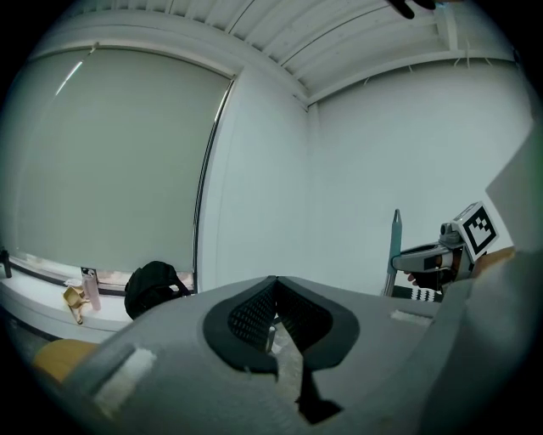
the depth at pixel <275, 162> (mm)?
=> 1095 mm
distance from camera to pixel <265, 200> (mm)?
=> 1034 mm
Guess how far pixel <269, 190> is from the lens. Use mm.
=> 1055 mm
checking depth order, pixel <298, 200> or pixel <172, 151> nearer the camera?
=> pixel <172, 151>
Between pixel <319, 107> and pixel <347, 126>, which is further from where the shot was taken?
=> pixel <319, 107>
how far between pixel <298, 200> and pixel <319, 107>
Use mm.
=> 1351 mm
Give the 3D distance separating pixel <275, 162> and pixel <265, 200>. Use mm.
=> 359 mm
